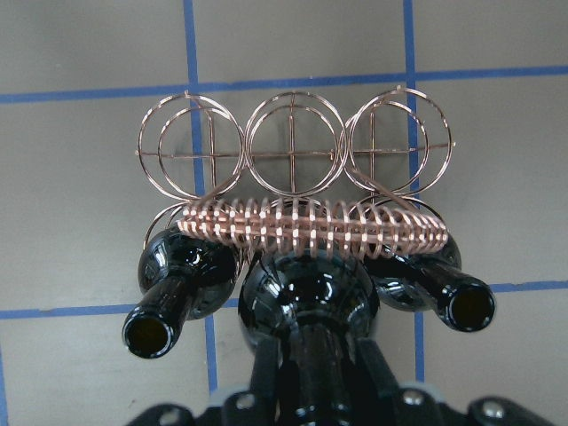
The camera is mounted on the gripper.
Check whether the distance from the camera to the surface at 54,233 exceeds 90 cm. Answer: no
